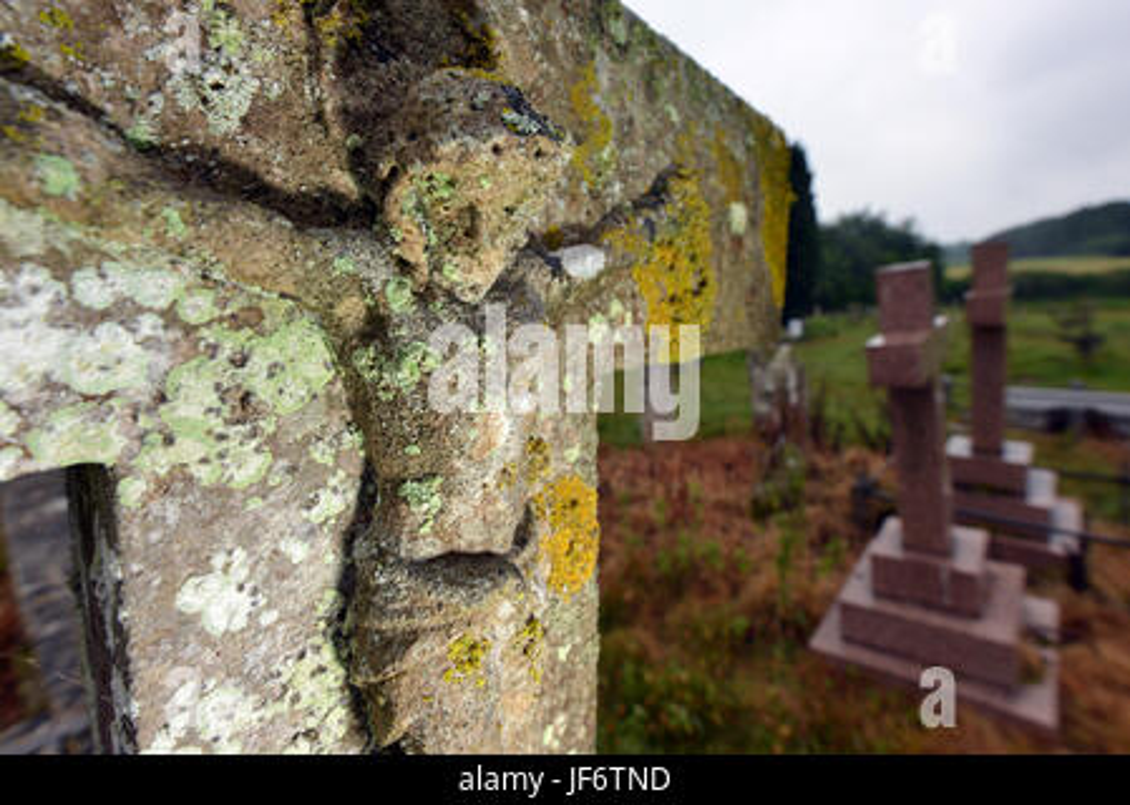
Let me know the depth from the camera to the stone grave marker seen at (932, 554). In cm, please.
231.6 cm

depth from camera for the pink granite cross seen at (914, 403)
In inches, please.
87.0 in

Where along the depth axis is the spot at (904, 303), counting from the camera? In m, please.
2.125 m

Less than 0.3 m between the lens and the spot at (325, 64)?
no

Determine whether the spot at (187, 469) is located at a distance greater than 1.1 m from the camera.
no

